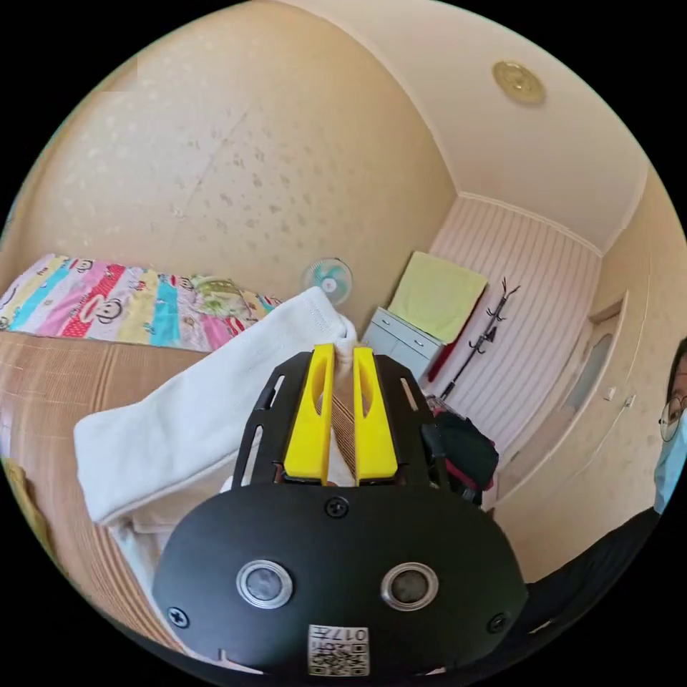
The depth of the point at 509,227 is 215.7 centimeters.
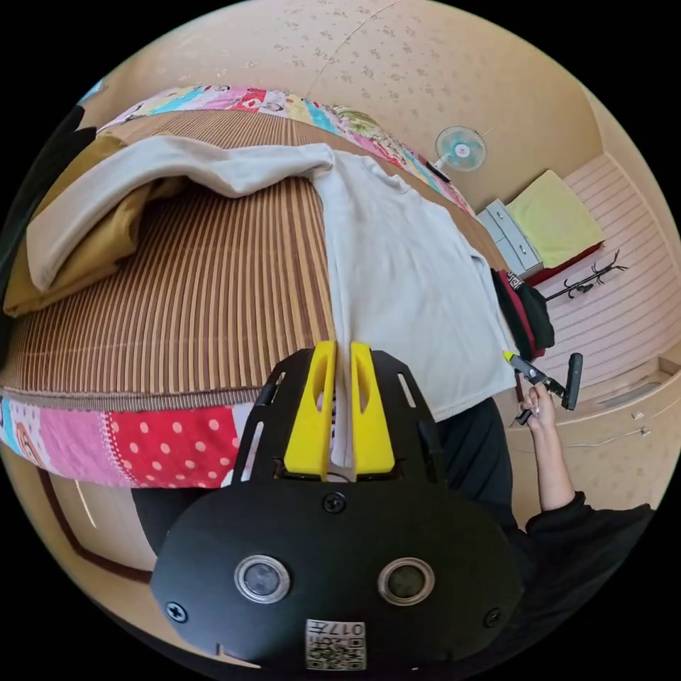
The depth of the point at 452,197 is 117.1 centimeters.
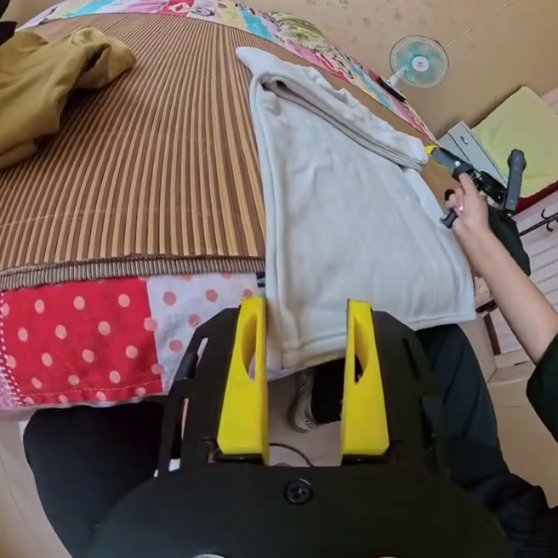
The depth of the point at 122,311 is 19.1 centimeters.
